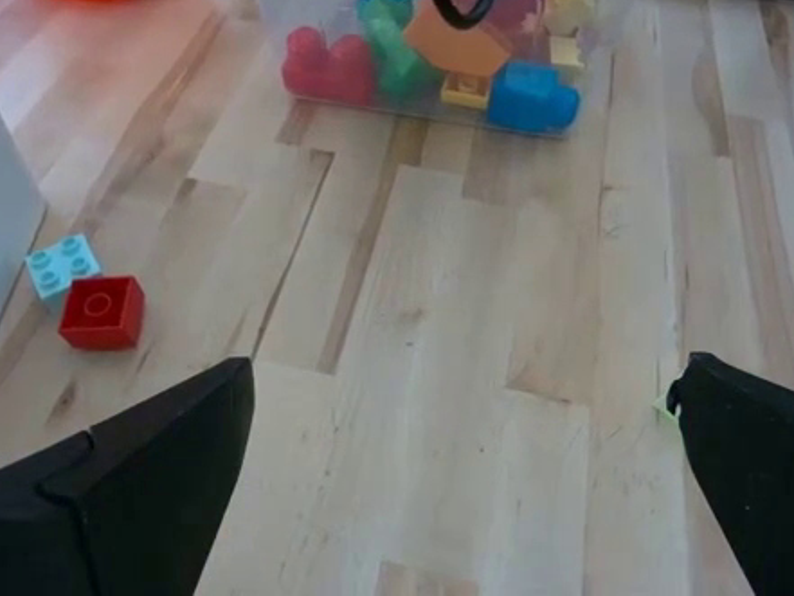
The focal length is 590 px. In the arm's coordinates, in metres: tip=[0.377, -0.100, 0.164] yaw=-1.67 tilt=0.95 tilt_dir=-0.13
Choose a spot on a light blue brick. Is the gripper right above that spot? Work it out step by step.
Light blue brick: pixel (62, 263)
Where the gripper would land: (413, 547)
Offset right in the image ≈ -0.189 m
Offset up in the image ≈ 0.135 m
Image right, in the arm's axes = (cos(yaw), sin(yaw)) = (cos(-1.67), sin(-1.67)) = (-0.099, -0.995)
Image up, in the arm's axes = (-sin(yaw), cos(yaw)) = (0.995, -0.099)
Move = offset right × image right + offset up × image up = -0.189 × (-0.099, -0.995) + 0.135 × (0.995, -0.099) = (0.153, 0.175) m
Target = tip + move = (0.377, -0.100) + (0.153, 0.175) = (0.530, 0.075) m
Distance to move = √(0.153² + 0.175²) = 0.232 m
Lined up (within 0.02 m)? 0.232 ≥ 0.02, so no
